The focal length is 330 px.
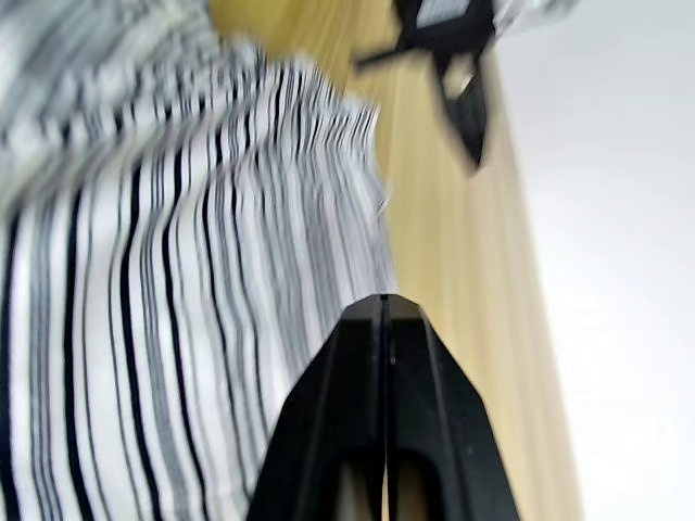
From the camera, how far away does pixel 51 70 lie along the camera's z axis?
0.481 ft

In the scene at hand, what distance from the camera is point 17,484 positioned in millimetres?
112

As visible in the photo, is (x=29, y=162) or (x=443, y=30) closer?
(x=29, y=162)

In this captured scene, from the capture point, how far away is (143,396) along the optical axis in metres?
0.145

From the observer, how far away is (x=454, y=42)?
0.649 feet

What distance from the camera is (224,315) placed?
17.5 centimetres

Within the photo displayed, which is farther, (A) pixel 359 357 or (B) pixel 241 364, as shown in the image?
(B) pixel 241 364

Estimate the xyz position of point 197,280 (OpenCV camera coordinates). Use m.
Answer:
(-0.083, 0.001, 0.169)

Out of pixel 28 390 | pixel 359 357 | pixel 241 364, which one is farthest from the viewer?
pixel 241 364

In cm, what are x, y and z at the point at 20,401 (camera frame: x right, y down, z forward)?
(-12.3, 4.4, 11.8)

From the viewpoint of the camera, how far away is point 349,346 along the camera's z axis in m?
0.068

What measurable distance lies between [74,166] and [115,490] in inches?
5.48

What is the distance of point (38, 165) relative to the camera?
13.6cm

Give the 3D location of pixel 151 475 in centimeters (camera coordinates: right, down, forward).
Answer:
(-8.9, 8.4, 14.1)

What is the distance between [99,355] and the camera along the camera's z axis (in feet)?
0.451

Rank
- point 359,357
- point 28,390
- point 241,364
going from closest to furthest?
point 359,357, point 28,390, point 241,364

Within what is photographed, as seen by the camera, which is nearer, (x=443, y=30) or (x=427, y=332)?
(x=427, y=332)

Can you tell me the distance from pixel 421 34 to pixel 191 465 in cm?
26.5

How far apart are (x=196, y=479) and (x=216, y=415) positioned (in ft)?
0.091

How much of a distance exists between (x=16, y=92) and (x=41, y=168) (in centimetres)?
3.4

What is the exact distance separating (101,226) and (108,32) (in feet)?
0.356

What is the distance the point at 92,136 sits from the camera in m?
0.152
